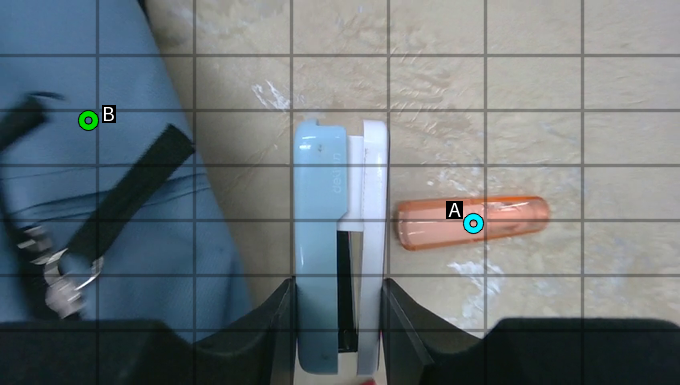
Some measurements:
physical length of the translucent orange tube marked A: 8.7 centimetres
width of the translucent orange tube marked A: 2.4 centimetres
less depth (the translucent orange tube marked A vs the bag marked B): the bag
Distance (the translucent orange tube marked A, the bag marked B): 17.9 centimetres
